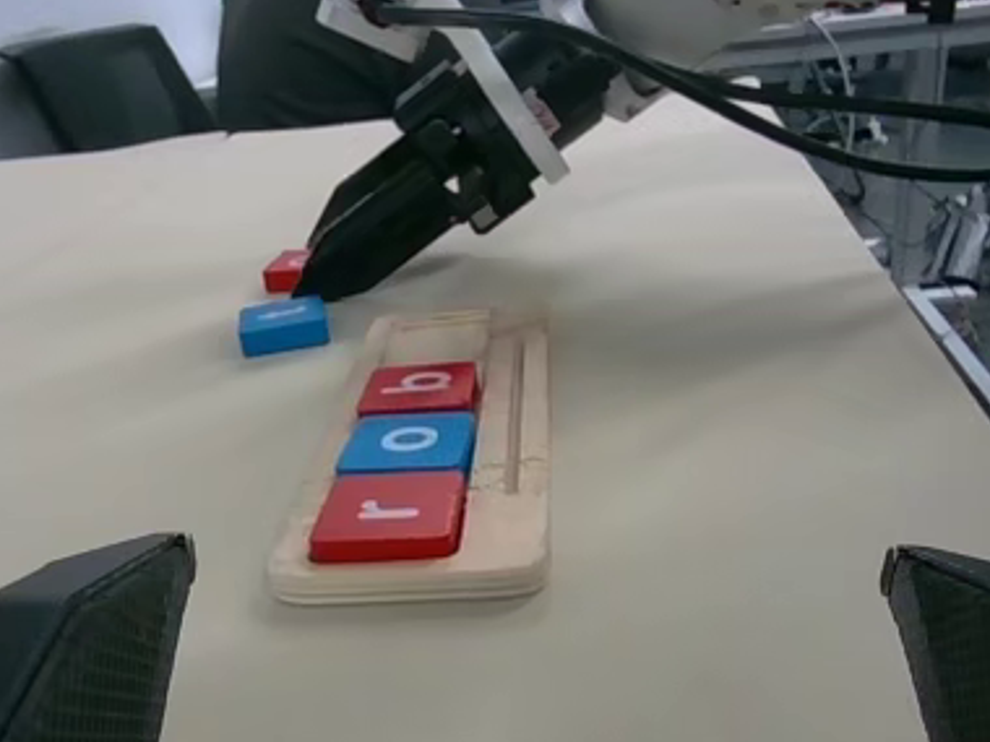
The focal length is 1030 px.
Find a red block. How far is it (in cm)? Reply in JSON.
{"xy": [379, 519], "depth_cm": 23.9}
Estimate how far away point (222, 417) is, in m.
0.34
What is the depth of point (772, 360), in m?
0.33
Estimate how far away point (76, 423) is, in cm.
34.8
